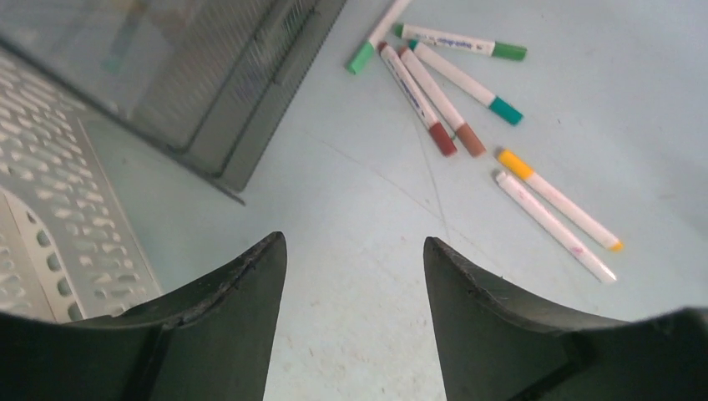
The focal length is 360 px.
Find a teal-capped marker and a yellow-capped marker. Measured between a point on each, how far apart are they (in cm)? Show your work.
Teal-capped marker: at (493, 102), depth ~ 31.9 cm
Yellow-capped marker: at (600, 234), depth ~ 29.1 cm
Gap in the image plane ~ 13.9 cm
Depth gap = 31.9 - 29.1 = 2.8 cm
Straight-line distance = sqrt(gap in the image plane**2 + depth gap**2) = sqrt(13.9**2 + 2.8**2) = 14.2 cm
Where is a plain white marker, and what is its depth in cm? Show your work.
Position in the image: (512, 187)
Edges: (498, 173), (611, 281)
Span in the image = sqrt((611 - 498)**2 + (281 - 173)**2) = 156 px
True span ~ 12.3 cm
Depth = focal length * true span / span in the image = 360 * 12.3 / 156 = 28.4 cm
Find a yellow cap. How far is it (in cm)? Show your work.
Position in the image: (508, 158)
Edges: (500, 152), (529, 176)
Span in the image = sqrt((529 - 500)**2 + (176 - 152)**2) = 38 px
True span ~ 3.1 cm
Depth = focal length * true span / span in the image = 360 * 3.1 / 38 = 29.4 cm
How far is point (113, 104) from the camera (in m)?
0.152
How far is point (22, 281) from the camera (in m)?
0.277
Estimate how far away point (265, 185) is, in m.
0.313
